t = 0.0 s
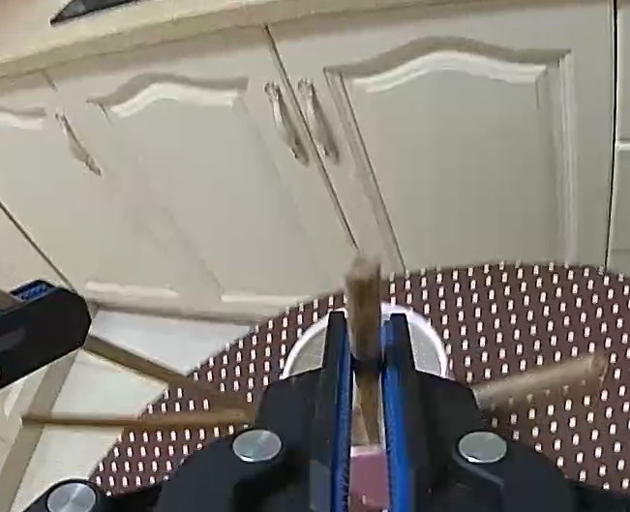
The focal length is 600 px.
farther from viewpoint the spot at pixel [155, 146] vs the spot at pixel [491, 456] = The spot at pixel [155, 146].
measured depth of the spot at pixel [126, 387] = 133.1 centimetres.
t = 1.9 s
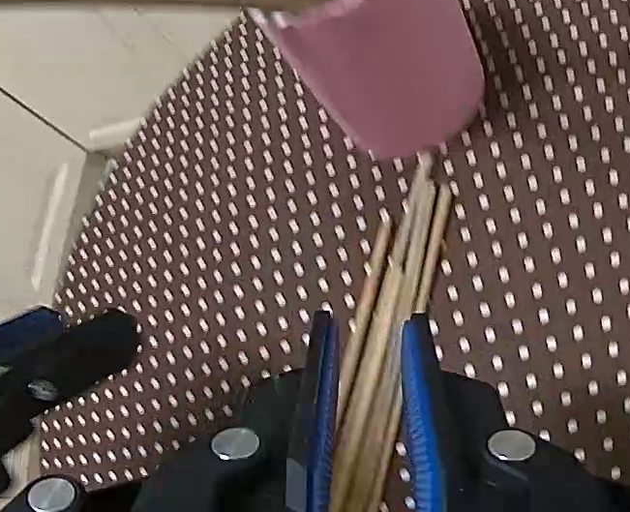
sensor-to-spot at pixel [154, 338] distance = 32.2 centimetres.
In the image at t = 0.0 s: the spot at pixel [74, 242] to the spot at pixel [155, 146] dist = 45.5 centimetres.
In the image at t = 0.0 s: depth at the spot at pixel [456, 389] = 10.0 centimetres.
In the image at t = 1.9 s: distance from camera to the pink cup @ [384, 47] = 21.4 centimetres.
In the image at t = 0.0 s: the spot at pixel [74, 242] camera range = 123.5 centimetres.
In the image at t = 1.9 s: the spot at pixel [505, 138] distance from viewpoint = 26.4 centimetres.
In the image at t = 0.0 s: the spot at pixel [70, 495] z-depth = 7.3 centimetres.
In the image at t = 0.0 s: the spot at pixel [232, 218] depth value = 100.5 centimetres.
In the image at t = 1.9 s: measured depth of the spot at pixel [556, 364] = 22.4 centimetres.
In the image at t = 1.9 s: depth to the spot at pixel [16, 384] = 13.4 centimetres.
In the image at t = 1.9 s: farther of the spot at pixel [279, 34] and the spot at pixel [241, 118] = The spot at pixel [241, 118].
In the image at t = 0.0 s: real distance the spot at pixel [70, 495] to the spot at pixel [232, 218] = 94.2 centimetres.
